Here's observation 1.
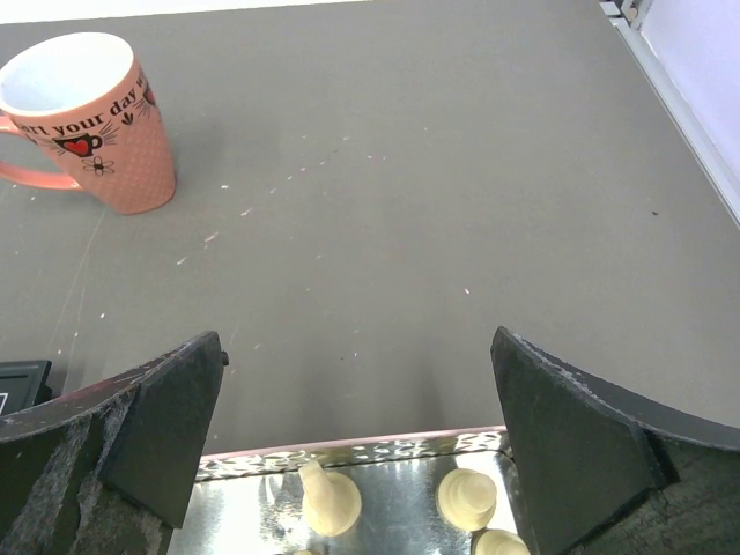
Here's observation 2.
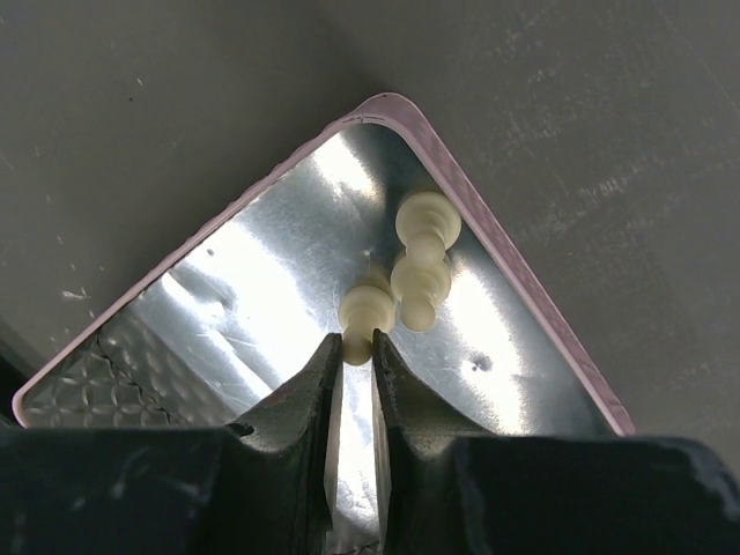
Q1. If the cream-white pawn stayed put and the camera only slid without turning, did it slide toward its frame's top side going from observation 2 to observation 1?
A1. yes

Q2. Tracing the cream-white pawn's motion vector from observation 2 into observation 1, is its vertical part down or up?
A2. down

